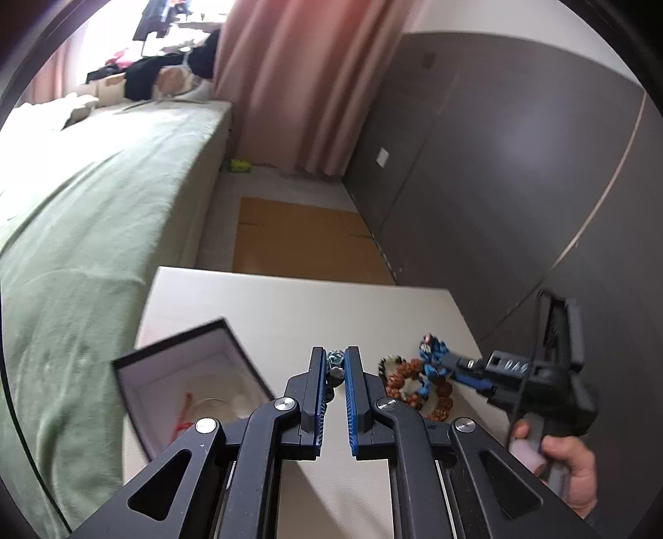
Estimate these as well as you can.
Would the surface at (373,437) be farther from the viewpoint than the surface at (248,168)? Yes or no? No.
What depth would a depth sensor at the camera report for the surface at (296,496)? 15.5 centimeters.
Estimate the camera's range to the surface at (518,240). 55.8 centimeters.
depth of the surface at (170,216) 35.9 centimeters.
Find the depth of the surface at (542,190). 46.6 centimeters.
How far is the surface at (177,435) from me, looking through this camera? 15.4 centimeters.
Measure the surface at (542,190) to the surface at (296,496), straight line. 78.4 centimeters.
